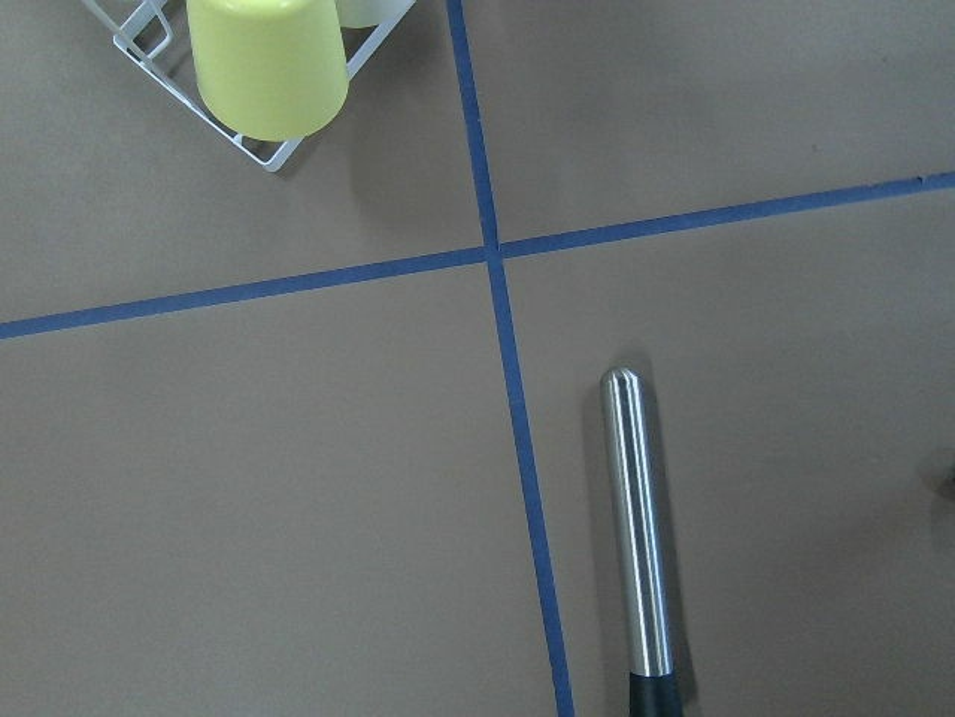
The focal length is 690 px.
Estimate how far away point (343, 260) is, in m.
0.429
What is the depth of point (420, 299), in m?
0.426
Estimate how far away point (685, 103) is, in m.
0.428
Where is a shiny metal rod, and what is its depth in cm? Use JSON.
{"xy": [624, 410], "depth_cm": 40.1}
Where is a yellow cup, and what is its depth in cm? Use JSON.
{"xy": [270, 56], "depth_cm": 30.0}
